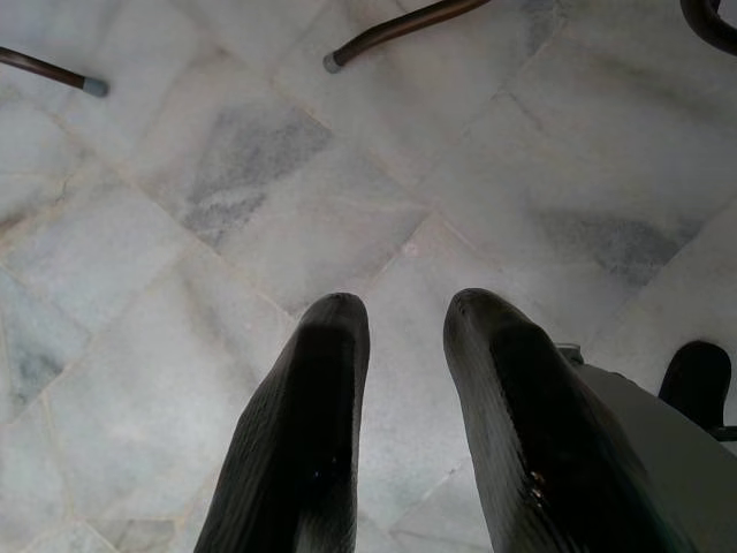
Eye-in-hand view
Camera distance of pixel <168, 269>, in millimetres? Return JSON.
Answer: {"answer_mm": 718}
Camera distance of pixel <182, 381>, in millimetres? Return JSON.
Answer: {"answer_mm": 713}
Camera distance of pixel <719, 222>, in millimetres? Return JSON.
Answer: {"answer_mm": 607}
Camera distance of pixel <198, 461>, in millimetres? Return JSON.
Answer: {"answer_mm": 708}
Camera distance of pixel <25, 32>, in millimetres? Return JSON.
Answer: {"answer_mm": 792}
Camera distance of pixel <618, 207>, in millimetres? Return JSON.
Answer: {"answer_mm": 625}
